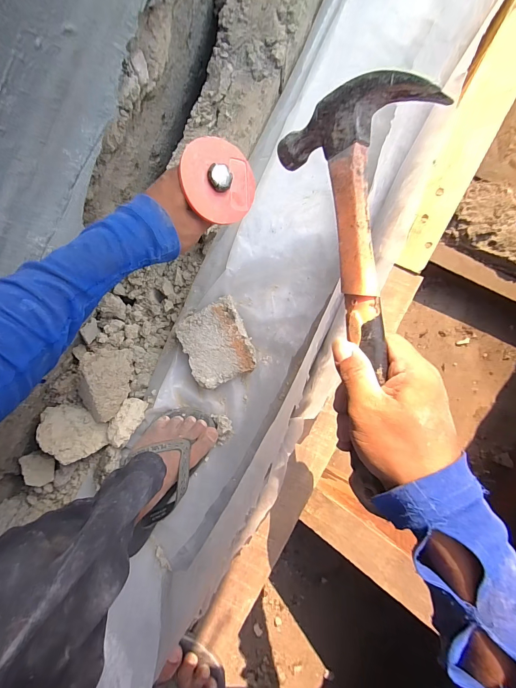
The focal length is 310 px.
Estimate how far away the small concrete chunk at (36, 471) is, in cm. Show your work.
Opposite edges: (18, 463), (55, 463)
Real size ≈ 5.8 cm
Size in the image = 55 - 18 = 37 px
Distance from the camera = focal length * real size / size in the image = 310 * 5.8 / 37 = 48.6 cm
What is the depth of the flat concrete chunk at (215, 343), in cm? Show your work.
Opposite edges: (200, 309), (232, 379)
Real size ≈ 11.4 cm
Size in the image = sqrt((232 - 200)^2 + (379 - 309)^2) = 77 px
Distance from the camera = focal length * real size / size in the image = 310 * 11.4 / 77 = 45.9 cm
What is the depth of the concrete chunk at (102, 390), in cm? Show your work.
Opposite edges: (105, 349), (105, 423)
Real size ≈ 11.0 cm
Size in the image = 423 - 349 = 74 px
Distance from the camera = focal length * real size / size in the image = 310 * 11.0 / 74 = 46.1 cm
